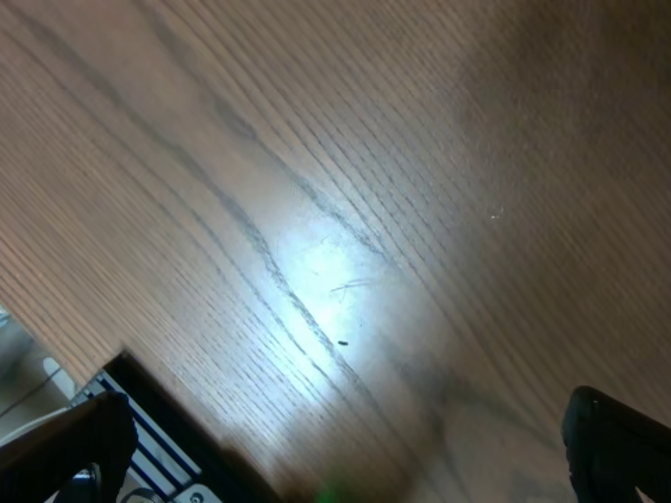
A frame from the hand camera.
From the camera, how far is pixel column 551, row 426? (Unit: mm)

Approximately 269 mm.

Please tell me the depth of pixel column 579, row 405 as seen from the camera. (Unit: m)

Approximately 0.09 m.

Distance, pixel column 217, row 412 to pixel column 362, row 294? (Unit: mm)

Approximately 152 mm.

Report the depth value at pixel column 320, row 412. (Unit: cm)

Approximately 31 cm.

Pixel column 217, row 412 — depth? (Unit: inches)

Approximately 13 in.

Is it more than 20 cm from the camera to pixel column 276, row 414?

Yes.

